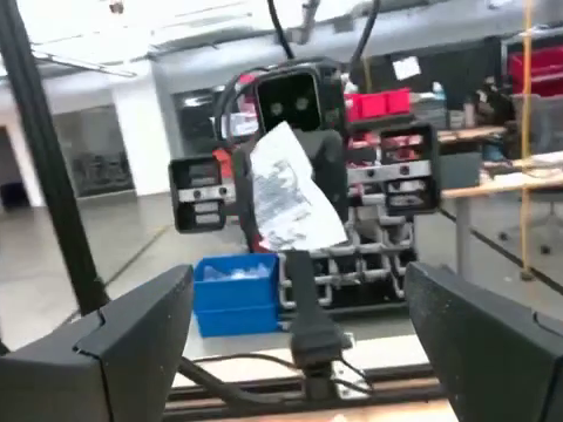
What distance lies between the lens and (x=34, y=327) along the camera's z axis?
2830 mm

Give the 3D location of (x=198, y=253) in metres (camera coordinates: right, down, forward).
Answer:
(-0.856, 0.441, 3.854)

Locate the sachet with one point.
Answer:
(287,192)

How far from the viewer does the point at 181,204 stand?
28.1 cm

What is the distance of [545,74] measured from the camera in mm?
4880

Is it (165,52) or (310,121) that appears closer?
(310,121)

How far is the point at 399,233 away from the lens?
2353 millimetres

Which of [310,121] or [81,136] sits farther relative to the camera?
[81,136]

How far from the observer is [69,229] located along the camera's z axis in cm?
57.9

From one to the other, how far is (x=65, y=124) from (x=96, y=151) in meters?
0.643

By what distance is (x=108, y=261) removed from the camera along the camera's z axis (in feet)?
13.408

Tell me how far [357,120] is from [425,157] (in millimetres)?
2089

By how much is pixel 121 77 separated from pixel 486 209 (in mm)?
5328

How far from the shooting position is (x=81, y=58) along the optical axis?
507.1 cm

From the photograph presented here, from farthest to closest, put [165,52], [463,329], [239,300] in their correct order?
[165,52] → [239,300] → [463,329]

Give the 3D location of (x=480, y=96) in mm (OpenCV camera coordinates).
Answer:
(2569, -1483, 5038)

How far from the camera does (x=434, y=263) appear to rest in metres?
3.165

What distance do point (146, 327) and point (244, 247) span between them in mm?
3086
